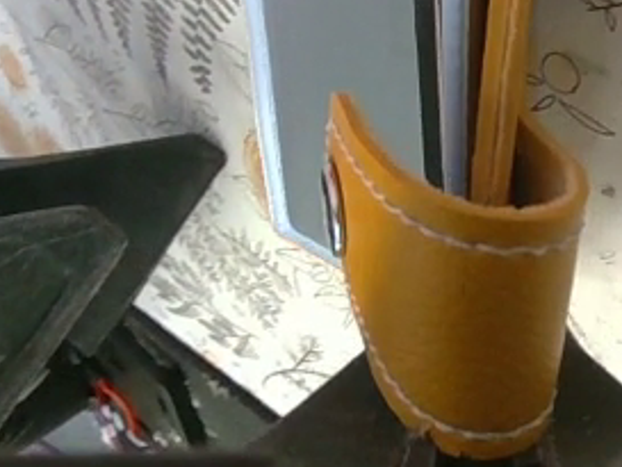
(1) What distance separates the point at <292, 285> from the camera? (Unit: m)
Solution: That's 0.296 m.
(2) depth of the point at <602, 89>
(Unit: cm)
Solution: It's roughly 15.9 cm from the lens.
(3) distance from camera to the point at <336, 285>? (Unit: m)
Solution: I'd estimate 0.275 m.
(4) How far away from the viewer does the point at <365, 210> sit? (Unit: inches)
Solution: That's 3.4 in.
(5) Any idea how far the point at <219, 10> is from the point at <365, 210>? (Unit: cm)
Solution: Looks like 16.9 cm.
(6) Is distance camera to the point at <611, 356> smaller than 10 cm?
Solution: nope
